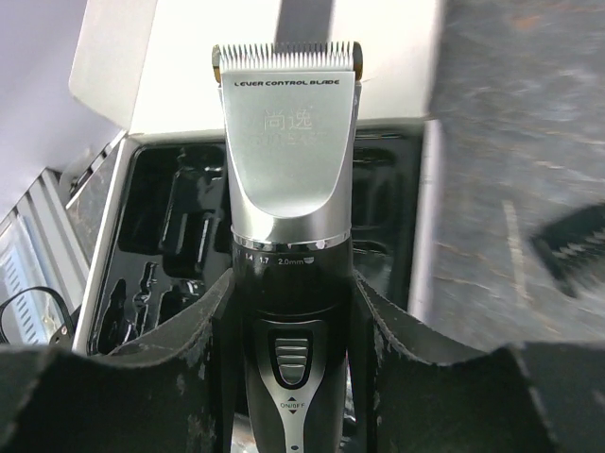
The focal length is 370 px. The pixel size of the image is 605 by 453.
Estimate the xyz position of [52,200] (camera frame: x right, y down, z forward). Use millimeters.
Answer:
(-316, -34, 466)

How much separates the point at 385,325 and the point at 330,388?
42 mm

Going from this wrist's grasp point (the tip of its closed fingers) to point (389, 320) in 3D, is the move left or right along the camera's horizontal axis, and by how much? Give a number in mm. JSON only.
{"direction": "right", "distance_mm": 24}

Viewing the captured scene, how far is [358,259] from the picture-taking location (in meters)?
0.23

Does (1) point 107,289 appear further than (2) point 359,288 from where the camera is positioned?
Yes

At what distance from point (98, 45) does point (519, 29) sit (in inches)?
13.13

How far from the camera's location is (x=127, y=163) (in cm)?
33.3

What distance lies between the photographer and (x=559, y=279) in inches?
8.61

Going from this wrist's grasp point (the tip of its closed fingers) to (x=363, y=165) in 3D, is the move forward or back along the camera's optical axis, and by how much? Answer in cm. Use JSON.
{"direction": "forward", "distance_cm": 8.9}

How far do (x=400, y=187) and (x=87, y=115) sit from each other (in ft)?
1.40

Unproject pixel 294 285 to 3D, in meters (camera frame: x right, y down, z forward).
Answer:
(-0.002, 0.017, 0.109)

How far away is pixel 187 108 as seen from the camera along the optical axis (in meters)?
0.30

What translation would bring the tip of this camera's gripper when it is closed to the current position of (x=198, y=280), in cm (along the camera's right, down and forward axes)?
(-7.7, 2.0, 13.6)

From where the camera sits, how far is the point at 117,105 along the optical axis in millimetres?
325

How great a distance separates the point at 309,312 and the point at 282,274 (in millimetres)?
15

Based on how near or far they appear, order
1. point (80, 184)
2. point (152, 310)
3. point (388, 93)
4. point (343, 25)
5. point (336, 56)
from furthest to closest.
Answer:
point (80, 184) → point (152, 310) → point (343, 25) → point (388, 93) → point (336, 56)

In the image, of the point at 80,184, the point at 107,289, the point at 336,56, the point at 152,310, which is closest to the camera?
the point at 336,56

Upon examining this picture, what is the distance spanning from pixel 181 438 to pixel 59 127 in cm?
51.9

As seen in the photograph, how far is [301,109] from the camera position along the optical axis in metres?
0.10

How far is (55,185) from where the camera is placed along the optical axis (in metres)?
0.48

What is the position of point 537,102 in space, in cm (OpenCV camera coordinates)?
(16.0, -8.5, 24.7)

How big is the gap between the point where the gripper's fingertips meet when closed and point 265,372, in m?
0.04

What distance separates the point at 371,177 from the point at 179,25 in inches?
9.43

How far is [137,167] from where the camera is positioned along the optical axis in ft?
1.09

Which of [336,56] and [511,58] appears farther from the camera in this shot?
[511,58]

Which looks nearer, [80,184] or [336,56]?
[336,56]

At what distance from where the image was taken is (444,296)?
24.8 centimetres
